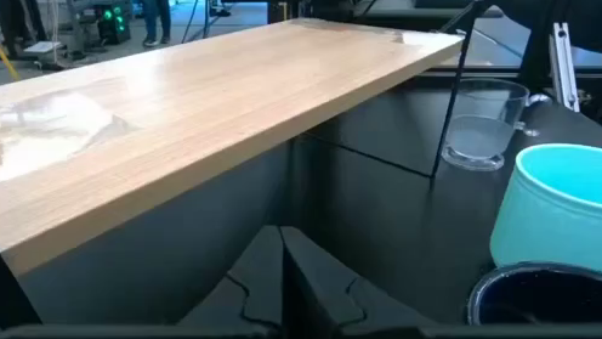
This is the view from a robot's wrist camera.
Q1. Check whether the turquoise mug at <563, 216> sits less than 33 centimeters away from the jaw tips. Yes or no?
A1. Yes

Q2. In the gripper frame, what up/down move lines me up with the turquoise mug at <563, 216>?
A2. Down by 4.2 centimeters

